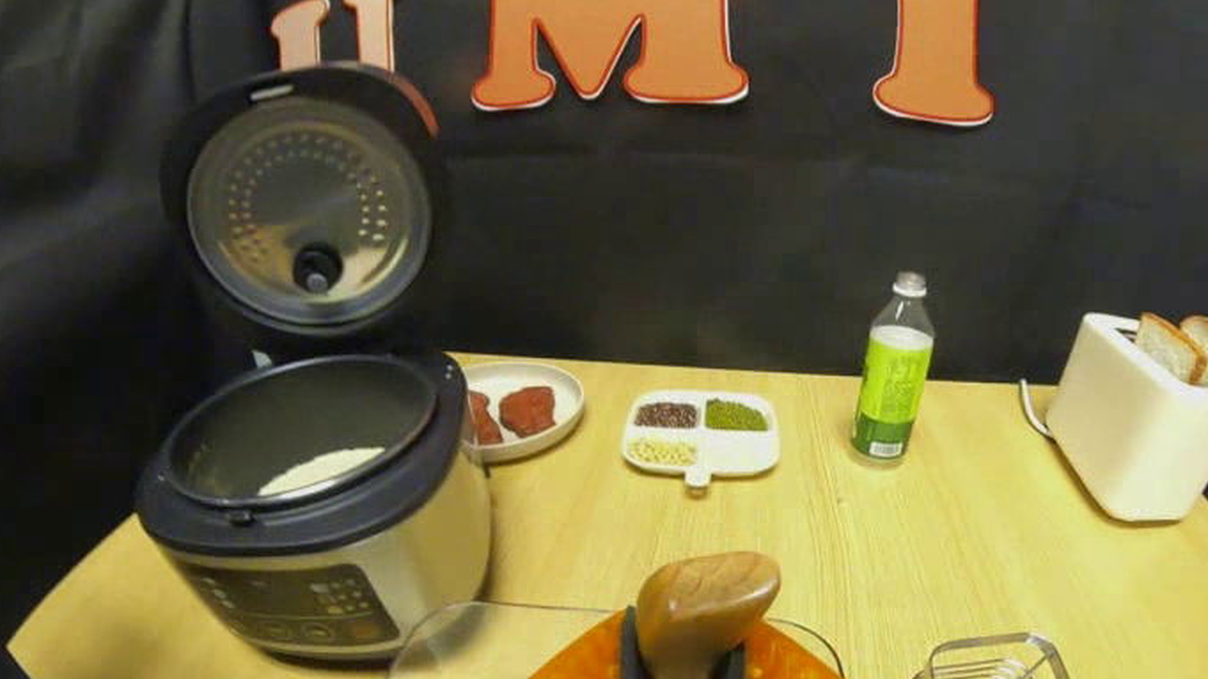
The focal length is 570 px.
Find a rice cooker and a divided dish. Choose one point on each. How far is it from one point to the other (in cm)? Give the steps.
Rice cooker: at (314, 513), depth ≈ 24.8 cm
Divided dish: at (701, 433), depth ≈ 59.4 cm
Difference in the image plane ≈ 22.0 cm
Depth difference = 59.4 - 24.8 = 34.6 cm
Total distance = sqrt(difference in the image plane^2 + depth difference^2) = sqrt(22.0^2 + 34.6^2) = 41.0 cm
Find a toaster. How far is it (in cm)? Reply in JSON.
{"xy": [1145, 433], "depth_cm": 36.8}
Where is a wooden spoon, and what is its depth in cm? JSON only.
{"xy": [705, 607], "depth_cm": 10.5}
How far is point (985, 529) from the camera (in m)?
0.431
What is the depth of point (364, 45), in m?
0.648
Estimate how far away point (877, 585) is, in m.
0.382
